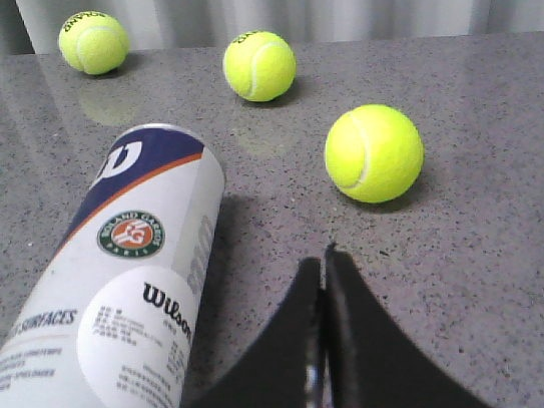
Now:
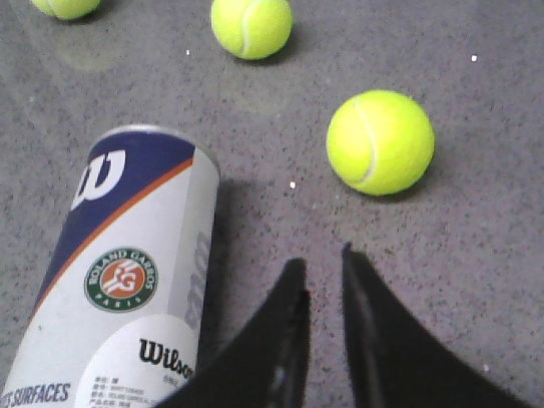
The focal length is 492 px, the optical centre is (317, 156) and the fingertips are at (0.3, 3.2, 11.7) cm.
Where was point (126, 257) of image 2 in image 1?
[137, 217]
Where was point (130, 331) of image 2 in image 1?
[136, 275]
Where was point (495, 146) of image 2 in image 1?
[482, 167]
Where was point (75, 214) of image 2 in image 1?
[93, 190]
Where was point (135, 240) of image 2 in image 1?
[146, 206]
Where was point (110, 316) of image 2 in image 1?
[119, 261]
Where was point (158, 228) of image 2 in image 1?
[168, 199]
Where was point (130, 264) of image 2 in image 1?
[140, 223]
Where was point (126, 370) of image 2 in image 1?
[130, 305]
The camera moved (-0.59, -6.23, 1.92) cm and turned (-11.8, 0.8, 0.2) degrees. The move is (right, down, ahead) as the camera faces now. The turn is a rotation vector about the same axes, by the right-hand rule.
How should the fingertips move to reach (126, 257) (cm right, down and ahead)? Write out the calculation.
Match in image 1: (137, 217)
Lens distortion: small
With the camera's turn undone = (137, 217) rotated by (11.8, -0.8, -0.2) degrees = (130, 116)
Disparity in y = 116 - 257 = -141 px
Pixels from centre = 116 - 156 = -40 px
Depth = (focal length × move down - pixels from centre × move ahead) / disparity = (492 × (-6.23) - (-40) × 1.92) / (-141) = (-3065.16 - (-76.8)) / (-141) = -2988.36 / (-141) = 21.2 cm
Right of the camera = (x - centre x) × depth / focal length = (126 - 317) × 21.2 / 492 = -8.2 cm
Down from the camera = (y - centre y) × depth / focal length = (257 - 156) × 21.2 / 492 = 4.4 cm
From the fingertips = (right, down, depth) - fingertips = (-8.2, 4.4, 21.2) - (0.3, 3.2, 11.7) = (-8.5, 1.2, 9.5) cm
Would closing now pinch that exact spot? no
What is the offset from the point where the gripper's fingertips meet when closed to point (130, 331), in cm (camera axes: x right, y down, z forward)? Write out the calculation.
Match in image 1: (136, 275)
Lens distortion: small
With the camera's turn undone = (136, 275) rotated by (11.8, -0.8, -0.2) degrees = (134, 172)
Disparity in y = 172 - 331 = -159 px
Pixels from centre = 172 - 156 = 16 px
Depth = (focal length × move down - pixels from centre × move ahead) / disparity = (492 × (-6.23) - 16 × 1.92) / (-159) = (-3065.16 - 30.72) / (-159) = -3095.88 / (-159) = 19.5 cm
Right of the camera = (x - centre x) × depth / focal length = (130 - 317) × 19.5 / 492 = -7.4 cm
Down from the camera = (y - centre y) × depth / focal length = (331 - 156) × 19.5 / 492 = 6.9 cm
From the fingertips = (right, down, depth) - fingertips = (-7.4, 6.9, 19.5) - (0.3, 3.2, 11.7) = (-7.7, 3.7, 7.8) cm
Would closing now pinch that exact spot? no
